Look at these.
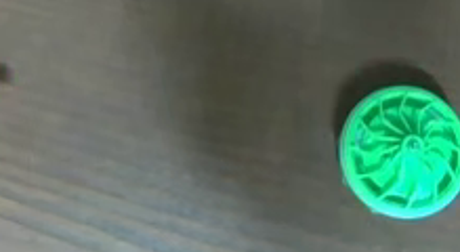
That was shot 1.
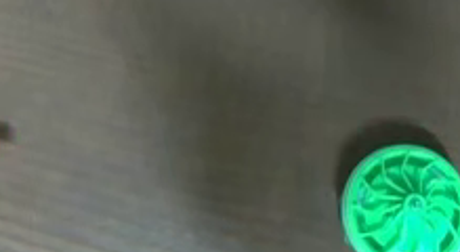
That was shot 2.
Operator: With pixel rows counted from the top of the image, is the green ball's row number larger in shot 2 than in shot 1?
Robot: yes
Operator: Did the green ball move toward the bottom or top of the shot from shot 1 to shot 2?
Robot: bottom
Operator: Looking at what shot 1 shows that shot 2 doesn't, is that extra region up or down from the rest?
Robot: down
